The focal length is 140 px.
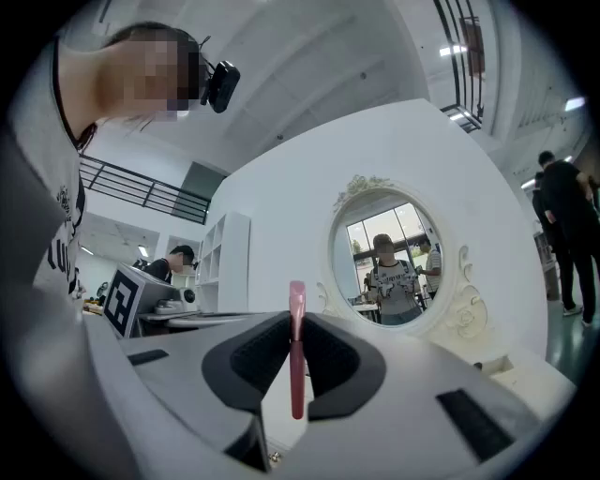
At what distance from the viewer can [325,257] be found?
2.128 feet

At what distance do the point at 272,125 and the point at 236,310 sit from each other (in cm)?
477.4

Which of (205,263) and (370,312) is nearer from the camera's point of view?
(370,312)

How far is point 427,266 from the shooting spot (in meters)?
0.405

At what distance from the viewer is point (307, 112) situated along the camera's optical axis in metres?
3.248

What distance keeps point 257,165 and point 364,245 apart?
174.8 cm

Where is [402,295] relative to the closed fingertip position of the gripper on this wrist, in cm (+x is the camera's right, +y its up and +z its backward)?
(38.7, -15.7, -33.7)

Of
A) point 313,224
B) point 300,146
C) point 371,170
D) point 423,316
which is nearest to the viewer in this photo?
point 423,316

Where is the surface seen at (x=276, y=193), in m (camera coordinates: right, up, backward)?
(-0.212, 0.393, -1.159)

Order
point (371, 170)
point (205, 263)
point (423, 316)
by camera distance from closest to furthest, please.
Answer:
1. point (423, 316)
2. point (371, 170)
3. point (205, 263)

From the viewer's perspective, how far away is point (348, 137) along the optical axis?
76.4cm

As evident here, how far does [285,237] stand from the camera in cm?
92.4

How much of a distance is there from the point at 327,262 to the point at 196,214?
375.6cm

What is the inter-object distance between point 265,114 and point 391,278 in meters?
4.831

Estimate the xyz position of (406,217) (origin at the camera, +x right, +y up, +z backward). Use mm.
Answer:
(424, 92, -490)

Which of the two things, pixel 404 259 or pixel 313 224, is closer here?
pixel 404 259

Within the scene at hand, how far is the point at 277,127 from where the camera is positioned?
3614 mm

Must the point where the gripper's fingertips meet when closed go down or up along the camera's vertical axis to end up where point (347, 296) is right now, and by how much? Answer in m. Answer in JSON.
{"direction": "down", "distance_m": 0.195}

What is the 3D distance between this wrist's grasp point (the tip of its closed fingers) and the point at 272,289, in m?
0.845

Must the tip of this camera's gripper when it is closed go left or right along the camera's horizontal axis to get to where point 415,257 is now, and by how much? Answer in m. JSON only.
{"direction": "right", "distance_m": 0.437}

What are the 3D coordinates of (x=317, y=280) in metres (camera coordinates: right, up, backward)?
(0.080, -0.202, -0.677)

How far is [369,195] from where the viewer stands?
0.593 metres

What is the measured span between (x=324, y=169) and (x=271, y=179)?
0.659m

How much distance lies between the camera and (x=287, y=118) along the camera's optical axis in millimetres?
3413

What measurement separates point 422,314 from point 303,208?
2.614 feet

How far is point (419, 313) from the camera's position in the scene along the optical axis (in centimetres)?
38.0
